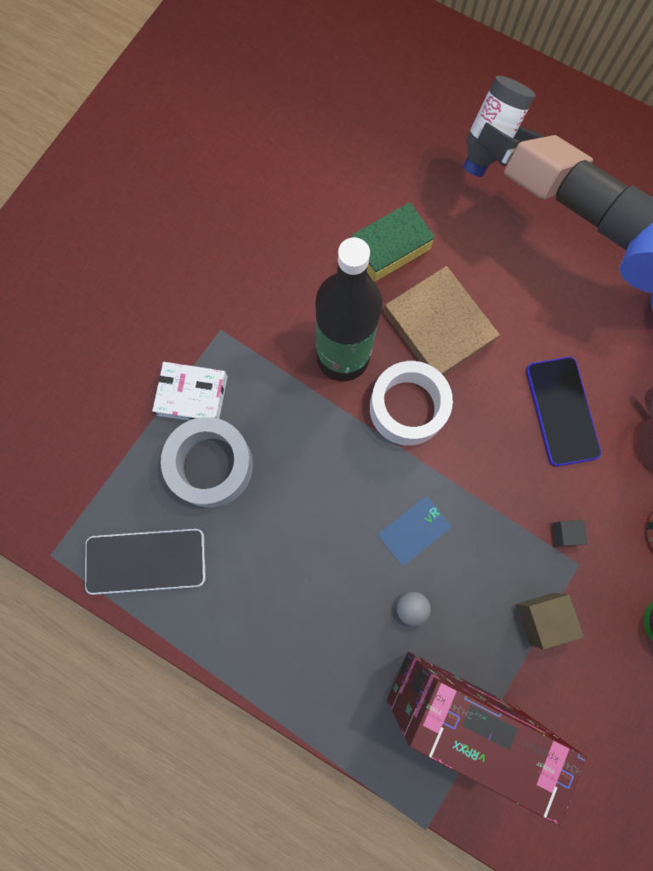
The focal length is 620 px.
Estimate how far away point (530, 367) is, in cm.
88.0
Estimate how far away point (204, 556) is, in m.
0.825
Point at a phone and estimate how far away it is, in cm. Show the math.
Location: (144, 561)
Opposite edges: (85, 565), (204, 557)
Size in the image = sqrt((204 - 85)^2 + (565 - 557)^2) = 119 px
Actual size ≈ 15.6 cm
Distance from the camera = focal length * actual size / size in the image = 620 * 15.6 / 119 = 81.3 cm
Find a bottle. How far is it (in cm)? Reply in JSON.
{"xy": [501, 116], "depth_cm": 73.2}
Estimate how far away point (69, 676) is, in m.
1.508
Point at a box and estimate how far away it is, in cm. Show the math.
Location: (440, 321)
Opposite edges: (414, 286), (467, 358)
Size in the image = sqrt((467 - 414)^2 + (358 - 286)^2) = 89 px
Actual size ≈ 12.8 cm
Distance from the camera = focal length * actual size / size in the image = 620 * 12.8 / 89 = 89.2 cm
